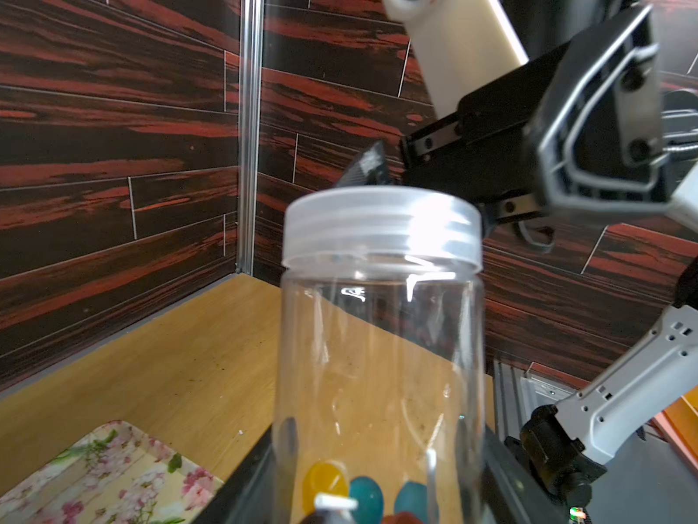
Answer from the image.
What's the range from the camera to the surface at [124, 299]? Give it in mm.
~585 mm
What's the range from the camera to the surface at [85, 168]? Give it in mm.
~468 mm
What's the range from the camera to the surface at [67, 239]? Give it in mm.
~474 mm
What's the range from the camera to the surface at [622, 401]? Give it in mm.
~322 mm
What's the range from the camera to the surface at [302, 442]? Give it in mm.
~65 mm
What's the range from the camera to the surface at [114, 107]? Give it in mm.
~477 mm
